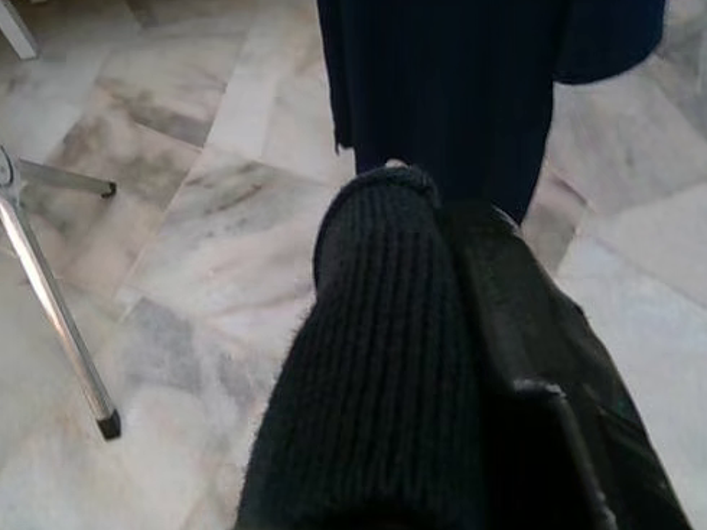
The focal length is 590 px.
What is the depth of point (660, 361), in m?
0.779
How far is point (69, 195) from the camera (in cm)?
108.3
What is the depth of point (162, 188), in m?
1.065
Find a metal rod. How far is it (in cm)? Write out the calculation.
Position in the image: (9, 208)
Edges: (1, 192), (115, 436)
Span in pixels = sqrt((115 - 1)^2 + (436 - 192)^2) = 269 px
Actual span ≈ 35.4 cm
Distance = focal length * actual span / span in pixels = 590 * 35.4 / 269 = 77.6 cm
